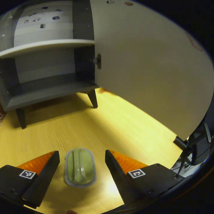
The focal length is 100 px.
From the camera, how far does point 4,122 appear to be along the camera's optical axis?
0.237 metres

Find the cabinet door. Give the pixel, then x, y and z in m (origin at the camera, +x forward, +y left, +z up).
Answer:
(150,68), at (0.180, -0.103, 0.093)

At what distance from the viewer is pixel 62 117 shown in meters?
0.343

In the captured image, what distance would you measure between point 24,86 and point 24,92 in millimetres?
106

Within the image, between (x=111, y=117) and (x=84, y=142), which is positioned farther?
(x=111, y=117)

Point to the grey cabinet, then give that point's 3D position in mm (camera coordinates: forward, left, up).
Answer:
[10,88], at (216, 356, 86)

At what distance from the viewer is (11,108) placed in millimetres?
176

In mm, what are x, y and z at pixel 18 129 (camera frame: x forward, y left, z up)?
(236, 330, -103)

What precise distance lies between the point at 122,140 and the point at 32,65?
0.593 m

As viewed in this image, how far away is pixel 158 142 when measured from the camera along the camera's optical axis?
298 mm

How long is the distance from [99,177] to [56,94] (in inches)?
11.65

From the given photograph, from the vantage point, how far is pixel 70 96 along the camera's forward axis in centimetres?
49.8

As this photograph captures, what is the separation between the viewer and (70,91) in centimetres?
28.7

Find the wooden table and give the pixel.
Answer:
(57, 131)

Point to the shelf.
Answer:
(43, 47)

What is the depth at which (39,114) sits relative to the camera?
0.332 metres

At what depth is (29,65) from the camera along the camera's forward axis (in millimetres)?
340

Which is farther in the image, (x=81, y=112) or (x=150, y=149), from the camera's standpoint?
(x=81, y=112)

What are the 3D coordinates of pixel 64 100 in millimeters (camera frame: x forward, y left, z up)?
(451, 216, 39)

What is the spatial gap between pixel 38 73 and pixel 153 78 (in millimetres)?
547
